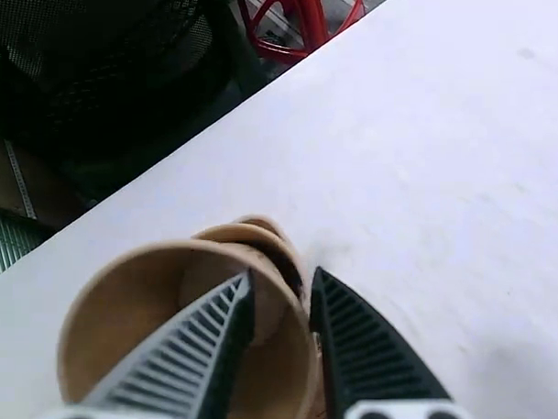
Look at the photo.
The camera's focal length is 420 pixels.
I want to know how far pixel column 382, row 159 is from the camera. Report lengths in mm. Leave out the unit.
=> 348
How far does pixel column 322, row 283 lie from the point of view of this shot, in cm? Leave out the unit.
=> 12.7
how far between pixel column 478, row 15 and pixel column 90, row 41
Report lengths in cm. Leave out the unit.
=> 48.3
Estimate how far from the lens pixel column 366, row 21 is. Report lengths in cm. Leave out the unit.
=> 39.8
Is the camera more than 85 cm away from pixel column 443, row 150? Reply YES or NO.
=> NO
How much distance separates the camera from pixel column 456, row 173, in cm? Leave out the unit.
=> 33.3
